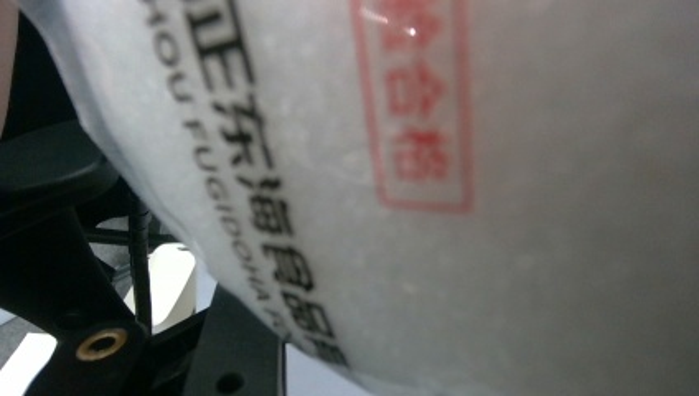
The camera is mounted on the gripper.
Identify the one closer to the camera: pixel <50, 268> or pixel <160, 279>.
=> pixel <50, 268>
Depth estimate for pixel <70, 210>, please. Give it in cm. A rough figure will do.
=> 25
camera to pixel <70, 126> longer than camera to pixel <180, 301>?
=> no
